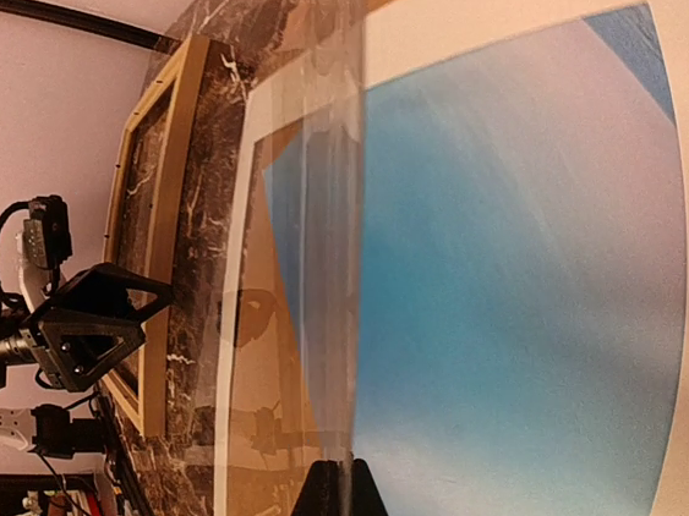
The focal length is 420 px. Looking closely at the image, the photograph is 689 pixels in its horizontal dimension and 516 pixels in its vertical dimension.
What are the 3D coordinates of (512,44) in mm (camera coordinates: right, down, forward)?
(66, -84, 141)

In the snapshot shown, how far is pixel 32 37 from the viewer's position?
0.602m

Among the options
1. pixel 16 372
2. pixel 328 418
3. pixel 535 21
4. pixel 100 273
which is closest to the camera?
pixel 535 21

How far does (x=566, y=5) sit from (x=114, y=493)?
83.0 cm

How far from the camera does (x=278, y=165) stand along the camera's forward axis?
25.9cm

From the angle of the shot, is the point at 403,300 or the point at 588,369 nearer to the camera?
the point at 588,369

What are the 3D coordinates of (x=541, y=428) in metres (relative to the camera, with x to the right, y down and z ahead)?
(0.064, 0.055, 0.118)

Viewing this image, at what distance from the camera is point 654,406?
3.62 inches

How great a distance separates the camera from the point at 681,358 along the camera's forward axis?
0.088 m

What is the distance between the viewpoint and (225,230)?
0.310m

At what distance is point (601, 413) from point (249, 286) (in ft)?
0.714

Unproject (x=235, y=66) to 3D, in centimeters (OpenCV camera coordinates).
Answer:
(-9.9, -17.6, 34.9)

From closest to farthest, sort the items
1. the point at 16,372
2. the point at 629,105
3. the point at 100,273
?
the point at 629,105
the point at 100,273
the point at 16,372

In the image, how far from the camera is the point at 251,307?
26.3 cm

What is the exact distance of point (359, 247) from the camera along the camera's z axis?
194 millimetres

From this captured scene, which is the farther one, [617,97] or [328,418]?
[328,418]

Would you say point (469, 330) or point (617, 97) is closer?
point (617, 97)

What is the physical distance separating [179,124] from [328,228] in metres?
0.279

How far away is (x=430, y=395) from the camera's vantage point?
0.153 meters

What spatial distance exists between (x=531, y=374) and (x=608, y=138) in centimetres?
8.0

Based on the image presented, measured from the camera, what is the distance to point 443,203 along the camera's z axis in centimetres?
16.0

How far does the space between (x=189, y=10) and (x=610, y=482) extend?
724mm

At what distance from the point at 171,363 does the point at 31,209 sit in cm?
19.9
